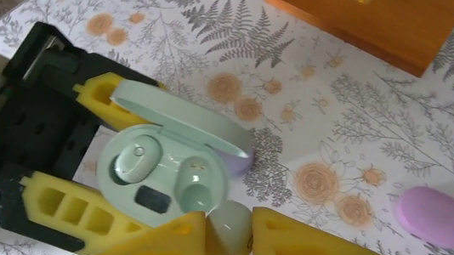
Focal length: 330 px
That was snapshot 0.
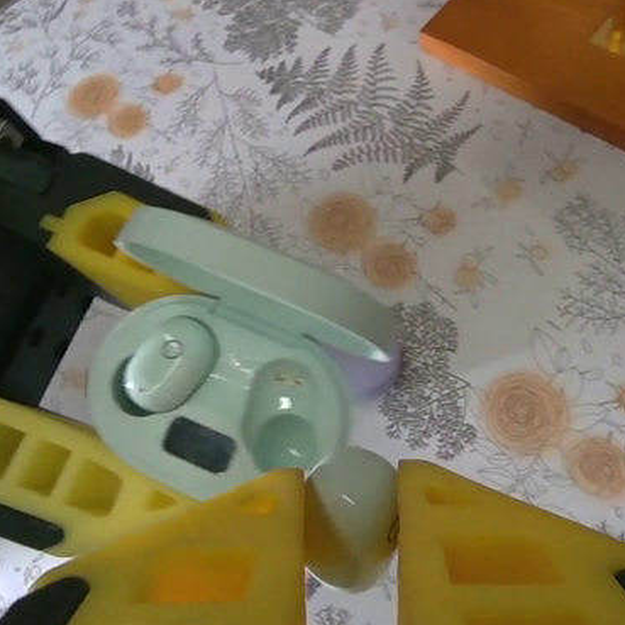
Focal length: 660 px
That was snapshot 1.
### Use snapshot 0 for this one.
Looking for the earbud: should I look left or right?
left

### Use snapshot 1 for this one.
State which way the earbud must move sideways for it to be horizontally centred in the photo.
right

